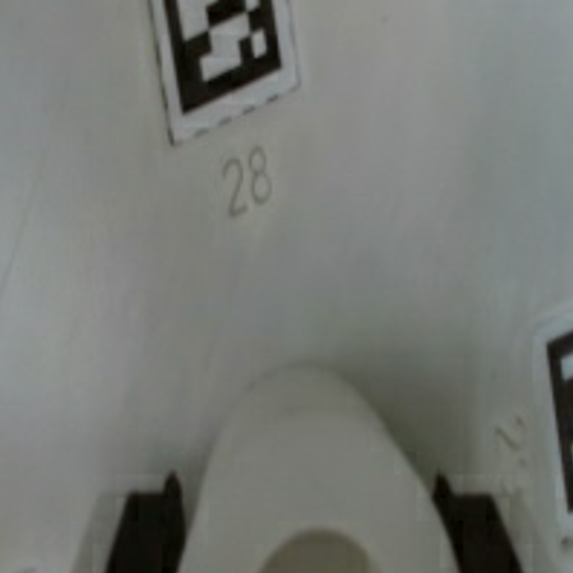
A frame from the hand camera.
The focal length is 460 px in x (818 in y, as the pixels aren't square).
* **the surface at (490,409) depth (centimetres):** 12.8
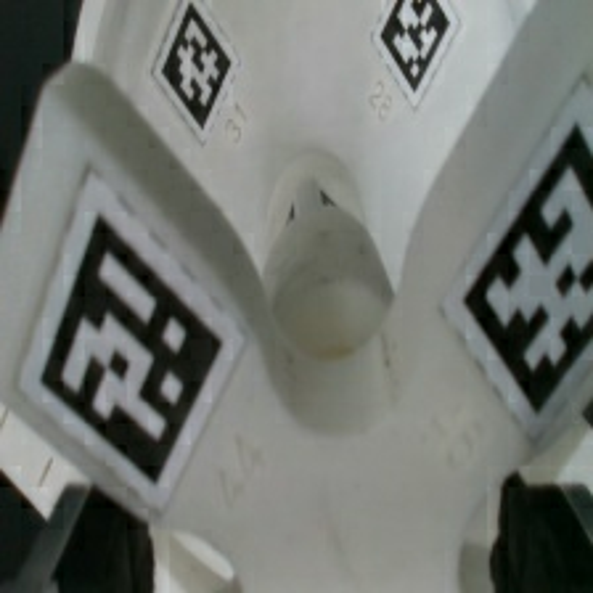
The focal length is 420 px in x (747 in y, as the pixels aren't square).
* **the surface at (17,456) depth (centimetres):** 16.9
